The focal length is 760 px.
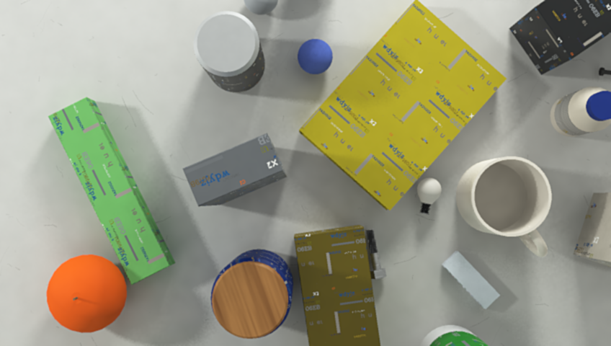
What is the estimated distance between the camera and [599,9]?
0.781m

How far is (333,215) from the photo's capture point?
0.873 meters

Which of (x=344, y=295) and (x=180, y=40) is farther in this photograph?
(x=180, y=40)

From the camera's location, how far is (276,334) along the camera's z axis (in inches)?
34.18

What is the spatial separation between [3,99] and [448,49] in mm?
510

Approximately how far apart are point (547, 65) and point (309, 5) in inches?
10.91

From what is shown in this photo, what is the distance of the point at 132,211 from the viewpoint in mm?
836

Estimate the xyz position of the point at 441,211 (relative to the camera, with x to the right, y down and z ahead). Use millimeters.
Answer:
(156, 44, 874)

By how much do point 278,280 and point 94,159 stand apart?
0.265 m

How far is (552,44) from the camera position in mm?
798

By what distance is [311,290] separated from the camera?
0.806 m

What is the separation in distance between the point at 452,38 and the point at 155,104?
34.5 centimetres

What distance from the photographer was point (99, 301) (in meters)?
0.796

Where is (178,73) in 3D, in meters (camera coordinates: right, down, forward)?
(-0.147, -0.114, 0.878)

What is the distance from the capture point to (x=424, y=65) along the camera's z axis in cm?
84.7

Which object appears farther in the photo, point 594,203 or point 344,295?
point 594,203

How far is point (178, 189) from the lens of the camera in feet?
2.865

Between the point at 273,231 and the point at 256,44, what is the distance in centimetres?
22.7

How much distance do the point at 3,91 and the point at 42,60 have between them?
0.189ft

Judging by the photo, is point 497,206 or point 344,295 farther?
point 497,206

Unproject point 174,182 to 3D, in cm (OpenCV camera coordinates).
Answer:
(-15.0, 1.0, 87.4)
